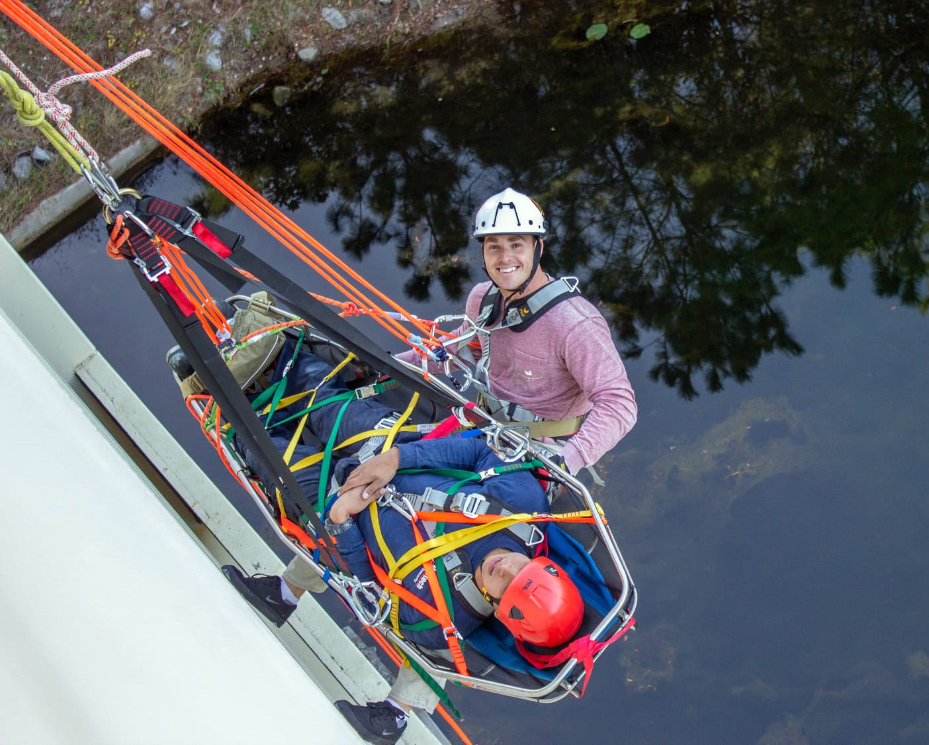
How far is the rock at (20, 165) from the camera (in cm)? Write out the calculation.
Opposite edges: (23, 153), (23, 181)
True span ≈ 18.1 cm
Span in the image = 181 - 153 = 28 px
Focal length ≈ 650 px
Distance from the camera = focal length · true span / span in the image = 650 · 18.1 / 28 = 420.2 cm
